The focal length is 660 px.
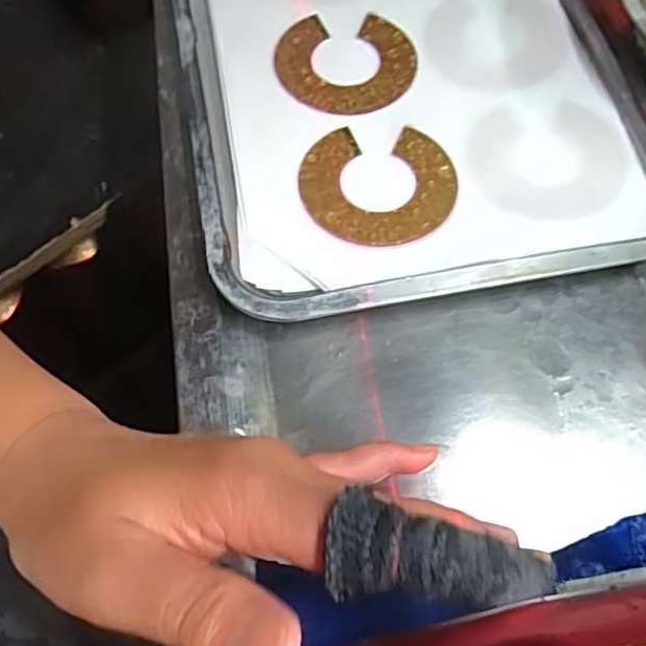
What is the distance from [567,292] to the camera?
0.34 metres

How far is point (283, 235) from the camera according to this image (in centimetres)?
34.5

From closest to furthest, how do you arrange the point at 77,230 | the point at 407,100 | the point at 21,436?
the point at 21,436 → the point at 407,100 → the point at 77,230

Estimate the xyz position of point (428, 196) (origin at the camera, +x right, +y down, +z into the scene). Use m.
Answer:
(0.057, -0.068, 0.356)

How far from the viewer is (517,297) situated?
334mm

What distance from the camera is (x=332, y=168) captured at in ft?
1.21

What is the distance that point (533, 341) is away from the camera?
0.32m

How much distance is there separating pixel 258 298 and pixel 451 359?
97mm

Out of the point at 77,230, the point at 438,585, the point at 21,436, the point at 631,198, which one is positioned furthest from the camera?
the point at 77,230

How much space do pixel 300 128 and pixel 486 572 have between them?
28.3cm

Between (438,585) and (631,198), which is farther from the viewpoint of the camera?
(631,198)

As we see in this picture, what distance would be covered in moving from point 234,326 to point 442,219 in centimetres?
12.4

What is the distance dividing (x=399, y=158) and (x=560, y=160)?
0.09 m

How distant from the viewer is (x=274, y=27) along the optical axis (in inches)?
16.10

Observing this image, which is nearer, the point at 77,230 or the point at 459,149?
the point at 459,149

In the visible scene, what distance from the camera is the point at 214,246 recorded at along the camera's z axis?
0.33 m

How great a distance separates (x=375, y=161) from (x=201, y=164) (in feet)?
0.31

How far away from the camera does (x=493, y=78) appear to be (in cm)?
39.1

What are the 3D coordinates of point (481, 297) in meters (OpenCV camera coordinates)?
(0.081, -0.013, 0.333)

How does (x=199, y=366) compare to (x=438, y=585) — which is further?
(x=199, y=366)

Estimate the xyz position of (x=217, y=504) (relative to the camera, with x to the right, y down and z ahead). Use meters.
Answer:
(-0.029, 0.051, 0.185)

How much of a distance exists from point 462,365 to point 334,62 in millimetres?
206

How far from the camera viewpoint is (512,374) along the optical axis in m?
0.32
